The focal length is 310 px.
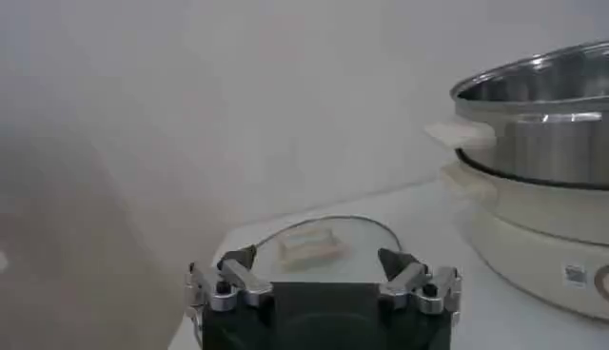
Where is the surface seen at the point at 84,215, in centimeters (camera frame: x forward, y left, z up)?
(74.1, 52.0, -9.6)

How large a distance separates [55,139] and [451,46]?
82.7 centimetres

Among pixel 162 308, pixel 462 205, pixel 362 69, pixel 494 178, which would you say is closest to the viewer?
pixel 494 178

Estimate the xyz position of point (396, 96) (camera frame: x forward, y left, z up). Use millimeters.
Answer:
(601, -180, 151)

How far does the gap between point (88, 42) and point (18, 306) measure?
2.510 ft

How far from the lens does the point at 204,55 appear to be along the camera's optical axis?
0.595 metres

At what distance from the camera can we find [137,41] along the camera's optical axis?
0.594 metres

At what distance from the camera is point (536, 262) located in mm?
313

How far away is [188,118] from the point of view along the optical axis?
25.29 inches

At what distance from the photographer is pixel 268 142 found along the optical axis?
651mm

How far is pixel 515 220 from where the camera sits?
0.319 metres

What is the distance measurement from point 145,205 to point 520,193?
2.351 feet

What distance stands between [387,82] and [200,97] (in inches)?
14.46

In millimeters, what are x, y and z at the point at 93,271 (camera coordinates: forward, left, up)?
(804, 539, -249)

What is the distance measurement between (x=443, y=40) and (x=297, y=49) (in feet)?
0.871

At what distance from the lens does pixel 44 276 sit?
0.817 metres

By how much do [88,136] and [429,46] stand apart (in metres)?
0.715

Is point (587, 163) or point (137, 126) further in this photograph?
point (137, 126)

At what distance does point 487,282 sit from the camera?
0.377m

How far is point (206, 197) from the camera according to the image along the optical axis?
0.708 metres

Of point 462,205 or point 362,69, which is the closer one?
point 462,205

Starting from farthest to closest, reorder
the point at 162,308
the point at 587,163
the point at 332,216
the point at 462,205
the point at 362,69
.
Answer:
the point at 162,308
the point at 332,216
the point at 362,69
the point at 462,205
the point at 587,163

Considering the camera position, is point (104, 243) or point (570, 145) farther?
point (104, 243)
